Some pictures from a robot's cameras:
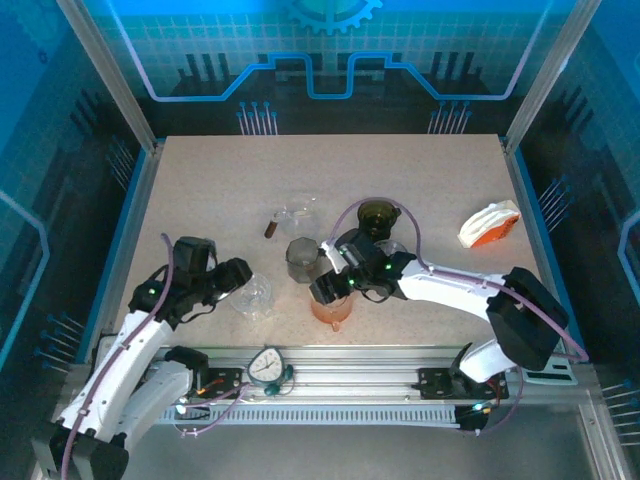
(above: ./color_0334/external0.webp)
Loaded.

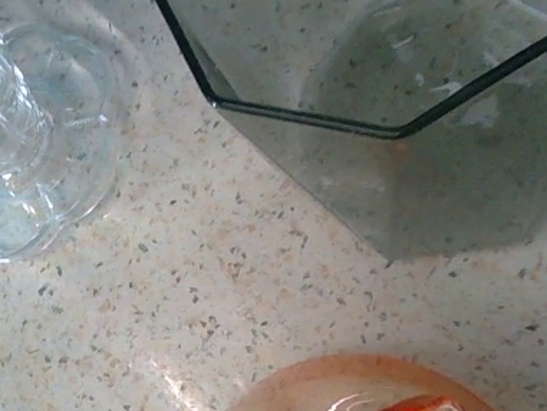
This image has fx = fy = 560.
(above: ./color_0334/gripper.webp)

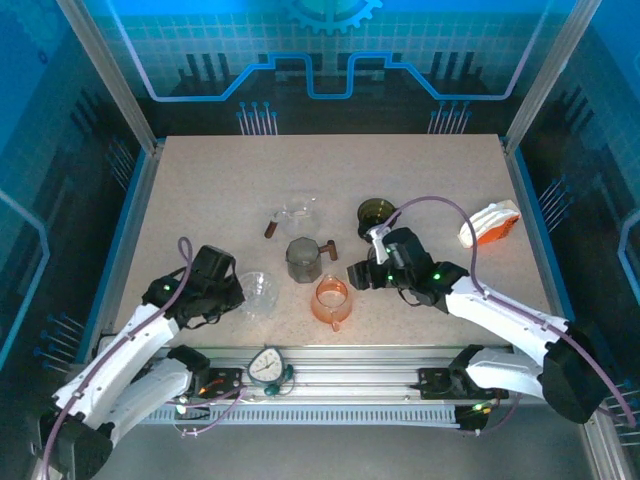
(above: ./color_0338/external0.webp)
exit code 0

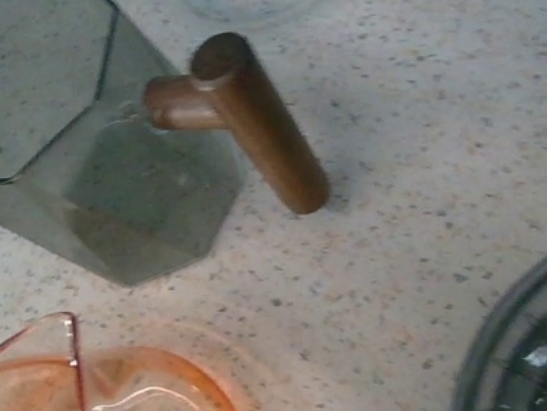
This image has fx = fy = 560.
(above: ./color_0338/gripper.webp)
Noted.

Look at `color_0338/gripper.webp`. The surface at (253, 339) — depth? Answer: I'd say 22.0 cm.
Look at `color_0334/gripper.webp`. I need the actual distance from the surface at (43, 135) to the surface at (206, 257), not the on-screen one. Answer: They're about 9.0 cm apart.
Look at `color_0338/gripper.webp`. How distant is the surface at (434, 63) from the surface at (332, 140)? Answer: 5.4 cm
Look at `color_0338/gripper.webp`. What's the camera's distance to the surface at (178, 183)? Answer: It's about 20.7 cm away.
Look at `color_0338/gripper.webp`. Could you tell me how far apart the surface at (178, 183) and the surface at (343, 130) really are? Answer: It comes to 7.8 cm.
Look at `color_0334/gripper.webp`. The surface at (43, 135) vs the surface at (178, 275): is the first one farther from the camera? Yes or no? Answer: yes
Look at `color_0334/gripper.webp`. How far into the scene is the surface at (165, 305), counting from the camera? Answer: 19.6 cm or so.
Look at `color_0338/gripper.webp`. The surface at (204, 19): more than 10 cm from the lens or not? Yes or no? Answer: yes
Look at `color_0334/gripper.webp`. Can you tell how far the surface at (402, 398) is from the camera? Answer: Maybe 15.8 cm.
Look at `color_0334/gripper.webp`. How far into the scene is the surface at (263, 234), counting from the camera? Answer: The depth is 18.9 cm.
